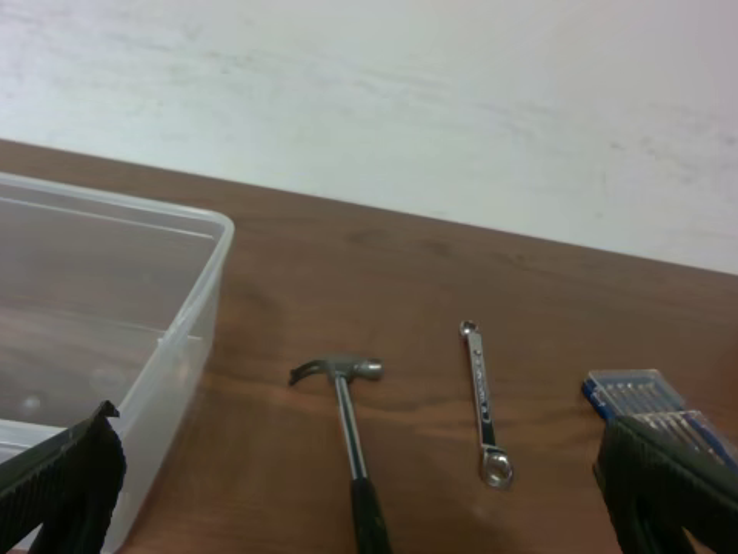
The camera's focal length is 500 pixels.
Give me the depth of the point at [698, 311].
Answer: 551 mm
From the camera, how far is the point at [418, 507]?
Answer: 280 mm
Please tell me the depth of the point at [240, 77] as seen from the camera.
Answer: 524 mm
